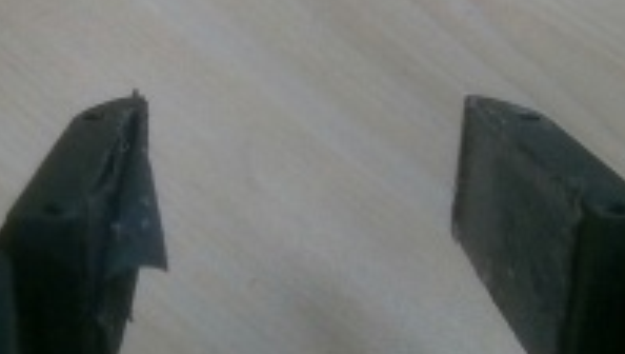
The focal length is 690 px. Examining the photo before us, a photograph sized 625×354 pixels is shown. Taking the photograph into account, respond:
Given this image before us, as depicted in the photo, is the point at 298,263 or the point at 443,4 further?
the point at 443,4

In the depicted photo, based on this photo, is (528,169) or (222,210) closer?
(528,169)

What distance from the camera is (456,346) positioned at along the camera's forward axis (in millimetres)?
155

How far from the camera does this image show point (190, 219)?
15.5cm

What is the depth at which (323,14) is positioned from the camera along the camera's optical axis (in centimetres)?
17.7

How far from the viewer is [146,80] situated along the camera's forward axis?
0.539ft

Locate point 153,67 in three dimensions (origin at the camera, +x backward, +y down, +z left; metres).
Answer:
(-0.166, -0.027, 0.040)

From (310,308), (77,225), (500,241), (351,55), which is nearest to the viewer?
(77,225)

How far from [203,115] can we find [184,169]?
0.56 inches

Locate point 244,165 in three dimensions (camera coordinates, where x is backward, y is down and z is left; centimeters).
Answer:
(-16.1, -0.3, 1.6)

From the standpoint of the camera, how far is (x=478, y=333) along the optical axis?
0.157 m

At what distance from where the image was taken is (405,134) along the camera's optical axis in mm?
170

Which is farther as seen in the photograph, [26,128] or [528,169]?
[26,128]

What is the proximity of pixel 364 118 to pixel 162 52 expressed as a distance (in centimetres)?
5.3

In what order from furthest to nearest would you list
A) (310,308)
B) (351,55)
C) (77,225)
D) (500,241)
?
(351,55), (310,308), (500,241), (77,225)

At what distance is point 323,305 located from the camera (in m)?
0.154

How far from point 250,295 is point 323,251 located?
1.9 cm

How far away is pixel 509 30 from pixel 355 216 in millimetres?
68

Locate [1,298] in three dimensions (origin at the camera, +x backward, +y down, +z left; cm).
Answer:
(-6.1, 1.1, 2.8)

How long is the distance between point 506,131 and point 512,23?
104mm

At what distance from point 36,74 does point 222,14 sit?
49 mm

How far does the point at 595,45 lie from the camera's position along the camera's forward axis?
0.186 meters

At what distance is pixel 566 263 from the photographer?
7.8 cm
